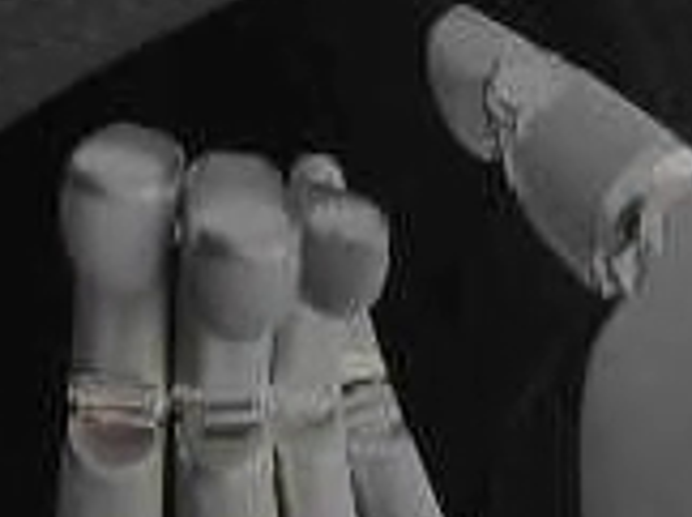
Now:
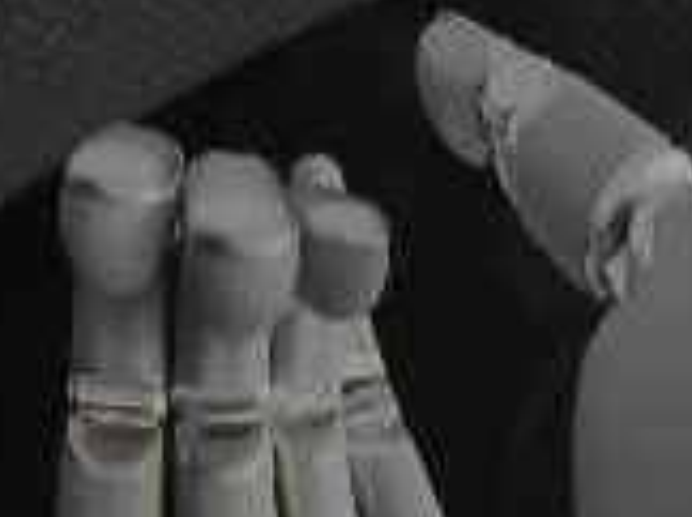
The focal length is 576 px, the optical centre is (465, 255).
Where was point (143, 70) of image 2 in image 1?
out of view
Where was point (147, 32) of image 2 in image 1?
out of view
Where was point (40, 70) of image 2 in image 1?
out of view
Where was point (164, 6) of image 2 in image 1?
out of view
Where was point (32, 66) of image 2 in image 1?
out of view
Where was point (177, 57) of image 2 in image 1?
out of view
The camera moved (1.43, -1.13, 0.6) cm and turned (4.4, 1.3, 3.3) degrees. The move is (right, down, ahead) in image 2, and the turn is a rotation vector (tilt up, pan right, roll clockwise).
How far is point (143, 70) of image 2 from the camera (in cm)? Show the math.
Match in image 1: out of view, so can't triangulate
Depth: about 24.0 cm
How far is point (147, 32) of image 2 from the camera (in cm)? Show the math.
Match in image 1: out of view, so can't triangulate
Depth: about 22.1 cm
